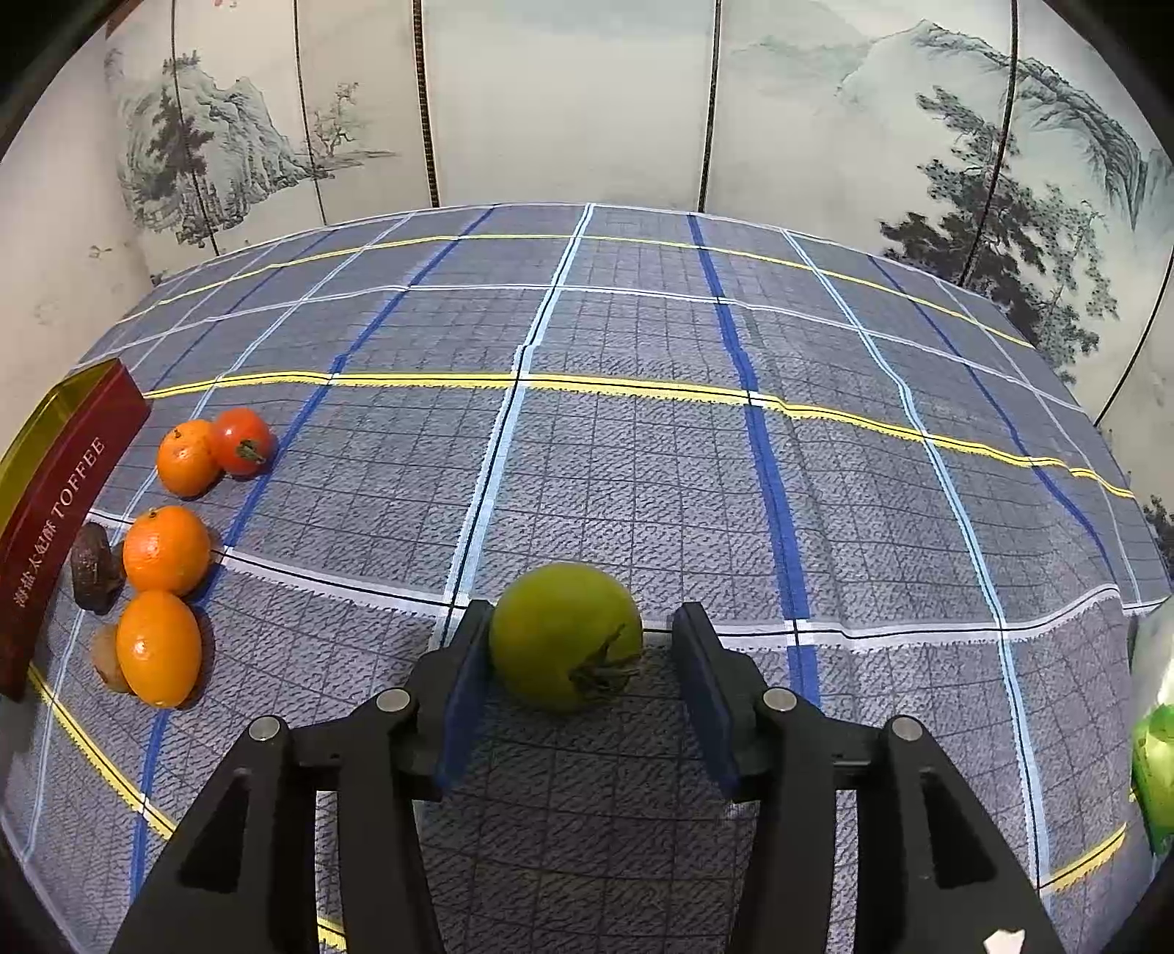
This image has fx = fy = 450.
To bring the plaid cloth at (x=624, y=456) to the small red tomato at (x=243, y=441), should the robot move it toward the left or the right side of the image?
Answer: Left
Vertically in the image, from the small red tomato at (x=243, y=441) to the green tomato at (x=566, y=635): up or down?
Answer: Down
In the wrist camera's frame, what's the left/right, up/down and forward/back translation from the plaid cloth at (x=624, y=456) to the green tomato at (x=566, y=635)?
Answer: 20 millimetres left, then 47 millimetres down, then 74 millimetres back
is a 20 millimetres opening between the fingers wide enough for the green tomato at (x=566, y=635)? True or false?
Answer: False
